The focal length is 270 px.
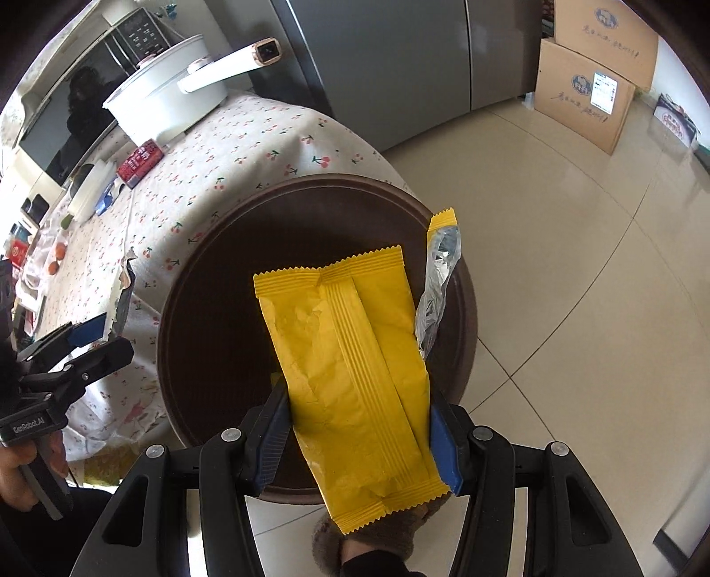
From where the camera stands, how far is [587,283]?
0.392 metres

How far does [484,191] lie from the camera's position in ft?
1.659

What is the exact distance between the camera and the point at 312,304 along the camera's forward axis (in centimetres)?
11.3

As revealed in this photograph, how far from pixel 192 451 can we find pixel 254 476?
0.084ft

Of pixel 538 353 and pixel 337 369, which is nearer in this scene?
pixel 337 369

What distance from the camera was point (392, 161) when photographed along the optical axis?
0.586 metres

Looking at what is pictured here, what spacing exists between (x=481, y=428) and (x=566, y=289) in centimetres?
48.6

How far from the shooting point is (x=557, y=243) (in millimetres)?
434

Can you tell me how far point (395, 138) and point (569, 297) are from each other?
49.9 cm

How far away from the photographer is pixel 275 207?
238mm

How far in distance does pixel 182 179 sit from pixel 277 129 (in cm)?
12.9

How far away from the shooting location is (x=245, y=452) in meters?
0.070

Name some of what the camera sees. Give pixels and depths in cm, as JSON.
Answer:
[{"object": "yellow wrapper", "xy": [355, 364], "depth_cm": 10.0}, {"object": "brown bin", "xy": [222, 311], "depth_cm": 27.1}]

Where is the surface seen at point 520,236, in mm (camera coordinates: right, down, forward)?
(322, -148, 455)

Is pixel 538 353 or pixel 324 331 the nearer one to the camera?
pixel 324 331

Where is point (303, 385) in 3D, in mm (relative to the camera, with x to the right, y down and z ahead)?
(-20, 28, 101)

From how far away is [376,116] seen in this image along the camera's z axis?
0.460 metres

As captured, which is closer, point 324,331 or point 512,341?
point 324,331
